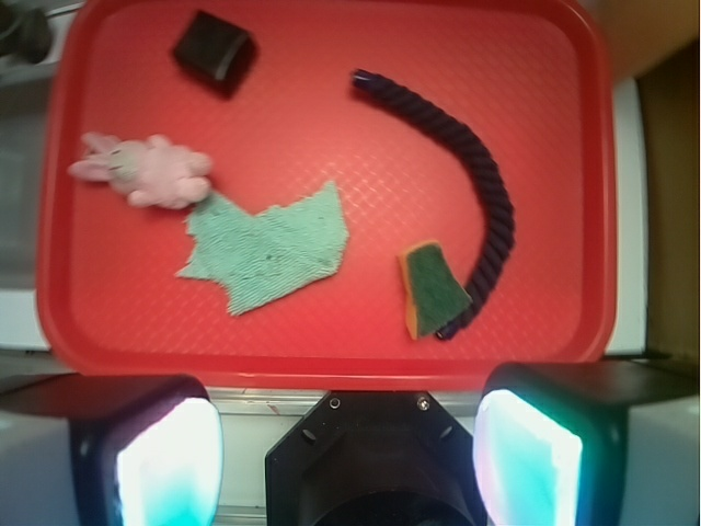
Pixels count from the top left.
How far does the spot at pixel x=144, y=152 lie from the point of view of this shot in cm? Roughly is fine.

It's 24 centimeters away.

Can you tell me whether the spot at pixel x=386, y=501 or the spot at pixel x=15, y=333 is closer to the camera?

The spot at pixel x=386, y=501 is the nearer one.

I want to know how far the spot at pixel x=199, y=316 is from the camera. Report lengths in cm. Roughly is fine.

Depth: 26 centimeters.

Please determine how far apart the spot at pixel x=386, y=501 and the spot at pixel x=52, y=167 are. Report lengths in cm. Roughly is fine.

About 32 centimeters apart.

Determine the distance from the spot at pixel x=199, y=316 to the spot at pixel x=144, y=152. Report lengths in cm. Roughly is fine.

roughly 12 centimeters

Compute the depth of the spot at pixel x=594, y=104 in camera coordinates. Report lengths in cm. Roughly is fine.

I'd say 26 centimeters.

